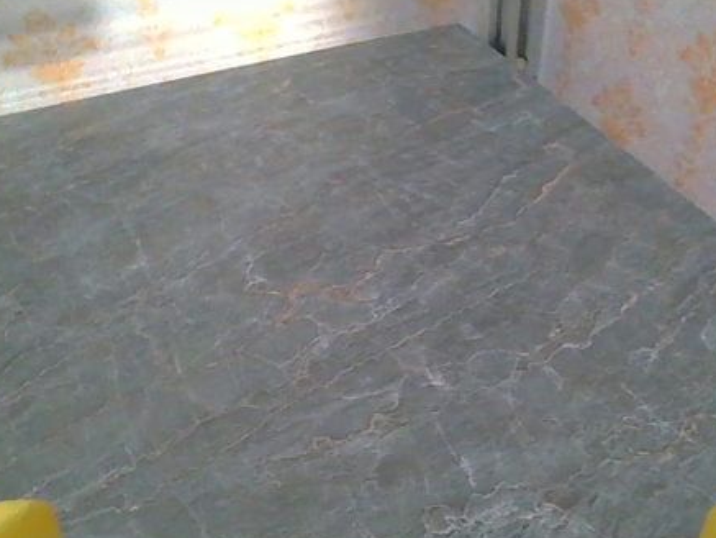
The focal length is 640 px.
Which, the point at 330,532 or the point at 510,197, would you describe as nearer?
the point at 330,532

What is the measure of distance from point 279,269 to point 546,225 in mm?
134

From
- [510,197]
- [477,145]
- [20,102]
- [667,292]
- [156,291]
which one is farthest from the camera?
[20,102]

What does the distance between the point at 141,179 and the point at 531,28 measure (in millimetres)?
330

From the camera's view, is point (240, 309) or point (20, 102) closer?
point (240, 309)

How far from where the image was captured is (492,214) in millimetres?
329

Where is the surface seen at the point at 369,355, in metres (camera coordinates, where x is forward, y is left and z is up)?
(0.262, -0.005, -0.035)

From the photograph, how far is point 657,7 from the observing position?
15.48 inches

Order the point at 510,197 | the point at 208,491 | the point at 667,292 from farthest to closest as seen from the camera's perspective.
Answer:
1. the point at 510,197
2. the point at 667,292
3. the point at 208,491

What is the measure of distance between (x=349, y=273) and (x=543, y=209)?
0.108 meters

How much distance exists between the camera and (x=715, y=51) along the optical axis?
0.360m

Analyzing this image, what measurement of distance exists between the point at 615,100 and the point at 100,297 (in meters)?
0.365

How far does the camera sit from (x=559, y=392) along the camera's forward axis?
241mm

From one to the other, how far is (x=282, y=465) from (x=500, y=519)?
7.8 cm

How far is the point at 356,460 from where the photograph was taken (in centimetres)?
22.6

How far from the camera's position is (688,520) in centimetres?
19.8

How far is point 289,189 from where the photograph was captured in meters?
0.360

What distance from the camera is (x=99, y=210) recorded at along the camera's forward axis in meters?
0.358

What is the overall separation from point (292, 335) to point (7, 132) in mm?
291

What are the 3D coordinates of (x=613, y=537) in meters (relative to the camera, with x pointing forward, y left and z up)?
(0.196, -0.081, -0.085)

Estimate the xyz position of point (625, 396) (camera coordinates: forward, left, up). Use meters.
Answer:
(0.237, -0.101, -0.048)

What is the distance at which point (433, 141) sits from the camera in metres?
0.387
